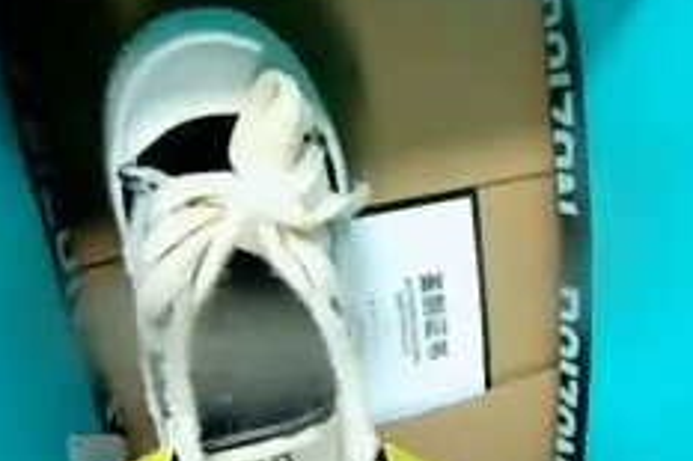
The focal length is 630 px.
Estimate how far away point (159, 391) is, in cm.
21.8
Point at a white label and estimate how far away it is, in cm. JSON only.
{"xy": [414, 292], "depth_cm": 31.2}
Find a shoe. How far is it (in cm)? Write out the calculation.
Location: (230, 188)
Edges: (139, 321), (338, 285)
Size in pixels = sqrt((338 - 139)**2 + (321 - 285)**2) = 202 px
Physical size ~ 6.8 cm
Distance = focal length * physical size / size in pixels = 630 * 6.8 / 202 = 21.2 cm
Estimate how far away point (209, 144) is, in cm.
22.1
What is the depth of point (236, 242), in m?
0.207
